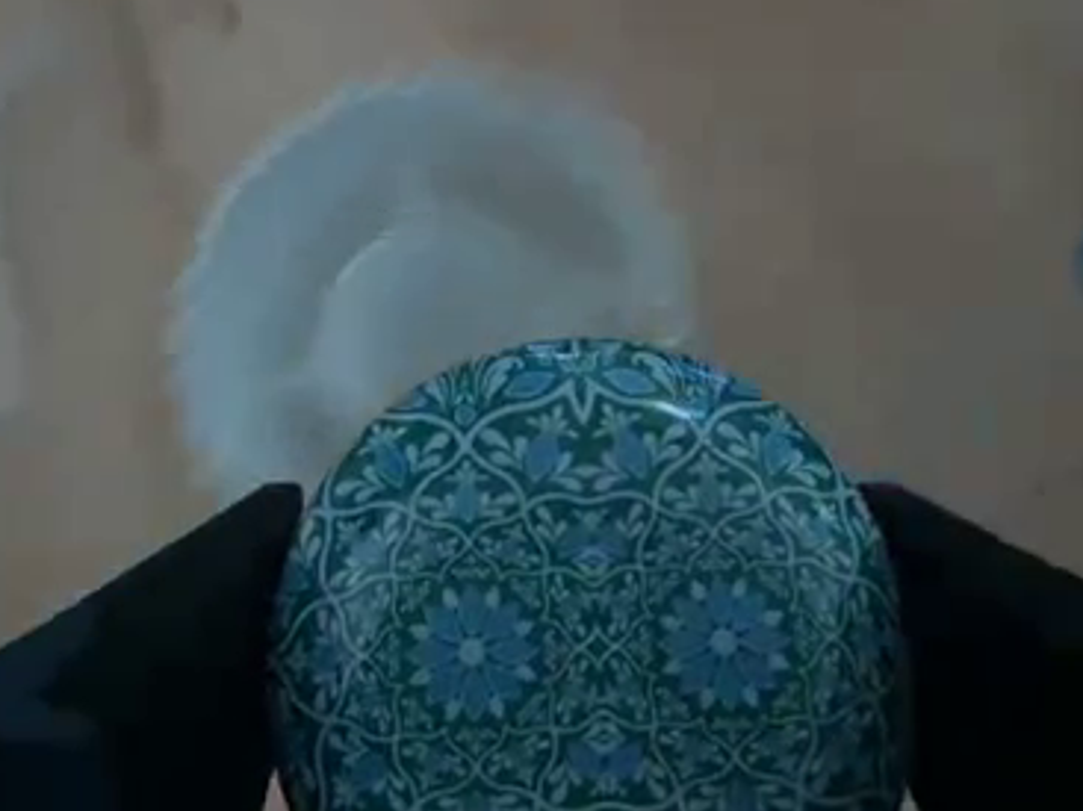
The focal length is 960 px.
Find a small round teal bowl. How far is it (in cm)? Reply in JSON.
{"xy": [585, 694], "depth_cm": 7.7}
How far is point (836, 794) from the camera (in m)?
0.076
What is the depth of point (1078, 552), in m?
0.278
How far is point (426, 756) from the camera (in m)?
0.077
